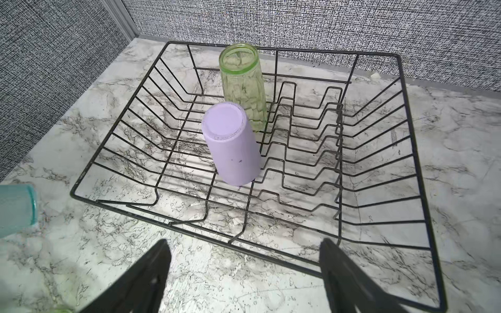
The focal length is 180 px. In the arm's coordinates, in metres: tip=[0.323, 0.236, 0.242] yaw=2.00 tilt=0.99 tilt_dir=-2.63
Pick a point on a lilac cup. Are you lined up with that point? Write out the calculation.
Lilac cup: at (230, 139)
Spot straight below the gripper: (254, 253)
Gap right in the picture ~ -0.022 m
Gap up in the picture ~ 0.113 m
Picture right, in the arm's axes = (cos(yaw), sin(yaw)) = (cos(2.00), sin(2.00)) = (-0.416, 0.909)
Picture up, in the arm's axes = (-sin(yaw), cos(yaw)) = (-0.909, -0.416)
Move = gap right * picture right + gap up * picture up = -0.022 * (-0.416, 0.909) + 0.113 * (-0.909, -0.416) = (-0.094, -0.067) m
Target = tip + move = (0.323, 0.236) + (-0.094, -0.067) = (0.229, 0.169) m
Length of the move = sqrt((-0.094)**2 + (-0.067)**2) = 0.115 m
Lined up (within 0.02 m)? 0.115 >= 0.02, so no
